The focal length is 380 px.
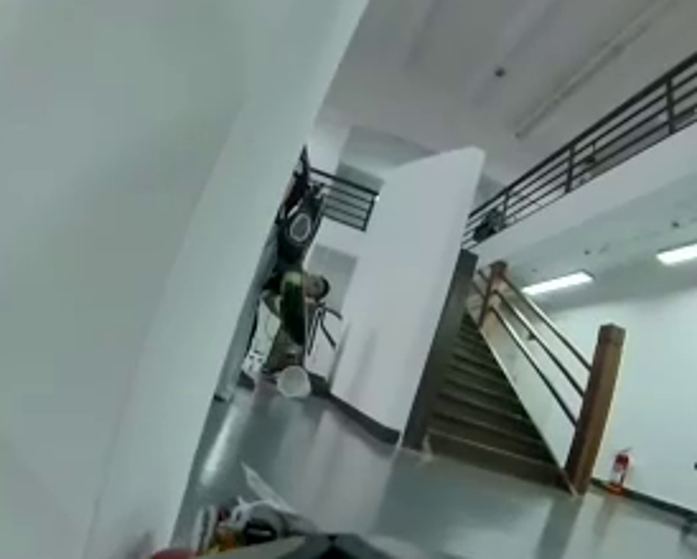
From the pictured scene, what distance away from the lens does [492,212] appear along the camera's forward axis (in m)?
5.271

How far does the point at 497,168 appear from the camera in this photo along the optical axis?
6082mm

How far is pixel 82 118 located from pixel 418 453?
7.390ft

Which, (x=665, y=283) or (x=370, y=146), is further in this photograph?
(x=370, y=146)

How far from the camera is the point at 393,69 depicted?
5.957m

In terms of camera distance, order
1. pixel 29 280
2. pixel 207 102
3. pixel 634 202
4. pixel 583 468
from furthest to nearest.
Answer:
1. pixel 634 202
2. pixel 583 468
3. pixel 207 102
4. pixel 29 280

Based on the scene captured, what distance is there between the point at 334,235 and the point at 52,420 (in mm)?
5850

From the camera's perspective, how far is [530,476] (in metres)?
2.230

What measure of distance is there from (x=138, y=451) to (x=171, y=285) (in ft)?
0.298

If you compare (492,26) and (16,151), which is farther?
(492,26)

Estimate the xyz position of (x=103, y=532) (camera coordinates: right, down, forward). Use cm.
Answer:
(-11.6, 11.5, 13.5)

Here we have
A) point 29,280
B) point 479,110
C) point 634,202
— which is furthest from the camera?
point 479,110

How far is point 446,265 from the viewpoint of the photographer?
93.15 inches

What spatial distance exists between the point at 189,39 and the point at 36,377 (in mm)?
176

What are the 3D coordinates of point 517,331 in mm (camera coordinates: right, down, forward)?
(1808, 518, 3897)

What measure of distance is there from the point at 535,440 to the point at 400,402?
1317 mm

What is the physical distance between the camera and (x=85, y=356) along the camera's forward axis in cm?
13.8

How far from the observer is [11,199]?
5.64 inches

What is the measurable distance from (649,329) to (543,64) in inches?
148.72

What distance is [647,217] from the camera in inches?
115.04

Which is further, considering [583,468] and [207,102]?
[583,468]

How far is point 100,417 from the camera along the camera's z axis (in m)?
0.134

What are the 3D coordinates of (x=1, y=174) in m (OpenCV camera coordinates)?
(-0.161, -0.057, 0.144)
